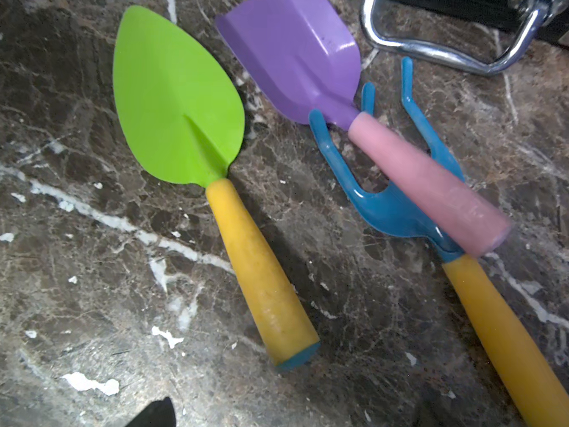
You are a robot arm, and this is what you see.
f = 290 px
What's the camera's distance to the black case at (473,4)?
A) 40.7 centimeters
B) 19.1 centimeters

B)

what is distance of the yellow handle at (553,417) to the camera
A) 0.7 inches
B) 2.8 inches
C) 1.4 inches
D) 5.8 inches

D)

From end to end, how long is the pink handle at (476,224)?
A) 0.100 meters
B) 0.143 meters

A)

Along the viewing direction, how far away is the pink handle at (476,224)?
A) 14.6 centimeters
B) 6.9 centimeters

A)

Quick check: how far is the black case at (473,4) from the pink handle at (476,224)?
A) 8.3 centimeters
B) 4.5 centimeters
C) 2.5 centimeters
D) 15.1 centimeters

D)

